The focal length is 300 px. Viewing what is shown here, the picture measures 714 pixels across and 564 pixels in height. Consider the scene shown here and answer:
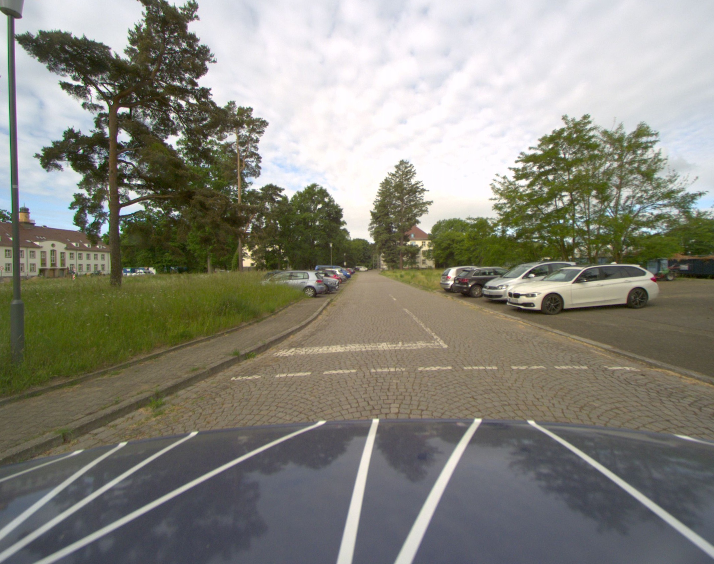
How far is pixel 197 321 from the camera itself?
733 centimetres

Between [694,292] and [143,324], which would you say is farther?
[694,292]

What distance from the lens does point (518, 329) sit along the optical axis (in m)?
8.25

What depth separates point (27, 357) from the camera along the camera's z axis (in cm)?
458

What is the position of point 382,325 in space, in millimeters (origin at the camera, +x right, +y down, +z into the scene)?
(780, 1250, 8912)

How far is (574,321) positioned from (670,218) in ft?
43.9

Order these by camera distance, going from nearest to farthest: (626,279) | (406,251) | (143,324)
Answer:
(143,324) → (626,279) → (406,251)

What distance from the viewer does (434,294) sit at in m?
18.2

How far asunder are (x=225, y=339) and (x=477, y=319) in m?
7.21

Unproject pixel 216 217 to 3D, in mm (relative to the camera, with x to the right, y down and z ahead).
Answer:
(-6807, -3181, 15105)

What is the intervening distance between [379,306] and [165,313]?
7.81 meters

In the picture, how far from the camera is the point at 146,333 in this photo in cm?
616

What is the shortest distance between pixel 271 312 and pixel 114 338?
421 cm

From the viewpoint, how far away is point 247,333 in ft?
26.7

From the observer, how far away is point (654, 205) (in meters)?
16.9

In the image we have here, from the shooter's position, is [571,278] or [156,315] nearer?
[156,315]

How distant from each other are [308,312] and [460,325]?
5530mm

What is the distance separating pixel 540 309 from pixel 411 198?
72613 millimetres

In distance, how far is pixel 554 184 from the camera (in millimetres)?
17347

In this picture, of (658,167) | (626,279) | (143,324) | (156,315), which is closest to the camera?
(143,324)

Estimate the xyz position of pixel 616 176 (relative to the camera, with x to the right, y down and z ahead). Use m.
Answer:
(15.07, -6.09, 16.32)

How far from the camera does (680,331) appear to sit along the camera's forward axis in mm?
6584

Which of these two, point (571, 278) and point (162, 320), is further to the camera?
point (571, 278)
